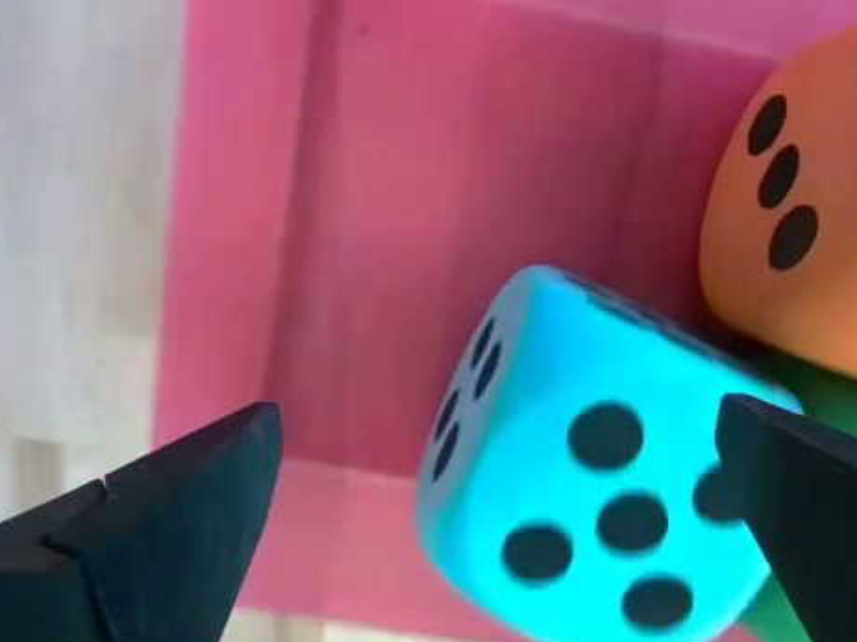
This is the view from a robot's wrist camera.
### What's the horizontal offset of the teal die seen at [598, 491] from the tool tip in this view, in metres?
Right 0.021 m.

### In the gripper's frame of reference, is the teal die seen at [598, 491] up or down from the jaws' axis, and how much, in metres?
Down 0.026 m.

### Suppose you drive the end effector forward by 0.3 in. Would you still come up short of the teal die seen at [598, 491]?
Yes.

